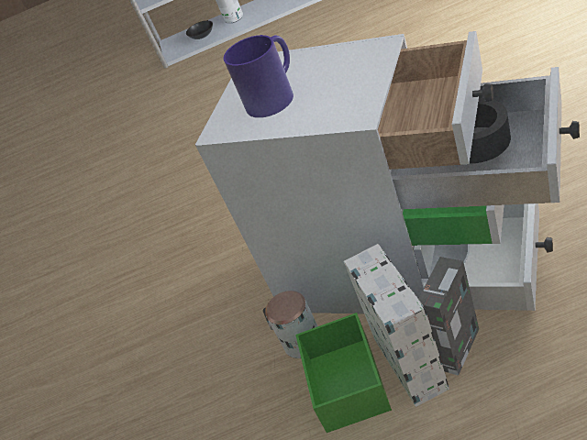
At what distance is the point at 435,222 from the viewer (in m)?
1.109

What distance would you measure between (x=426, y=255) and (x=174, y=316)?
55.8 centimetres

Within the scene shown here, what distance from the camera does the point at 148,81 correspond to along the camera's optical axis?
227.3 cm

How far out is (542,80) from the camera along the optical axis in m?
1.129

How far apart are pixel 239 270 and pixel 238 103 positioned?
0.453 meters

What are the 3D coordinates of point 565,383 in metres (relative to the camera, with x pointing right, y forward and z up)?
(0.417, 1.092, -0.251)

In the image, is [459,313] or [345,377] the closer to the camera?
[459,313]

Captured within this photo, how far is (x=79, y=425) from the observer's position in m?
1.337

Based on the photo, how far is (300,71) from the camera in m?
1.173

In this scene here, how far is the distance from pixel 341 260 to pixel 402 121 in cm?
26.1

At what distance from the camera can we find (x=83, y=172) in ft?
6.540

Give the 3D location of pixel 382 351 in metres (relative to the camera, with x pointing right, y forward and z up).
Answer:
(0.154, 1.238, -0.229)

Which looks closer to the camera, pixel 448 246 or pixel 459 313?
pixel 459 313

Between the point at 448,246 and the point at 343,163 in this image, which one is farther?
the point at 448,246

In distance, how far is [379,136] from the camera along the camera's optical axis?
3.302ft

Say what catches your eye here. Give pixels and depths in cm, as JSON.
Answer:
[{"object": "bin", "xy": [341, 373], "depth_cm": 123.2}, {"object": "can", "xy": [290, 319], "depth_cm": 121.4}, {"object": "box", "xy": [450, 313], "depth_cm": 108.8}]

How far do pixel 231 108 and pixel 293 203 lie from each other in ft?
0.603

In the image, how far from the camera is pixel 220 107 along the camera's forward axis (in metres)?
1.171
